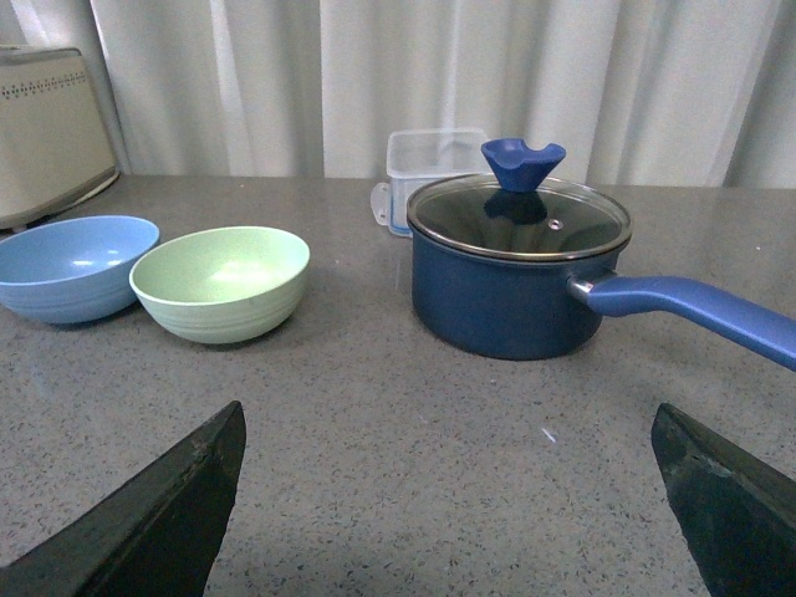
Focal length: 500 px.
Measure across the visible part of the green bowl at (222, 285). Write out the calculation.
Physical span ≈ 12.6 cm
Opposite edges: (131, 284), (305, 284)
Apparent span = 305 − 131 = 174 px
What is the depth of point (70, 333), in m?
0.404
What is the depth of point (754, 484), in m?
0.075
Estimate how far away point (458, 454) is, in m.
0.291
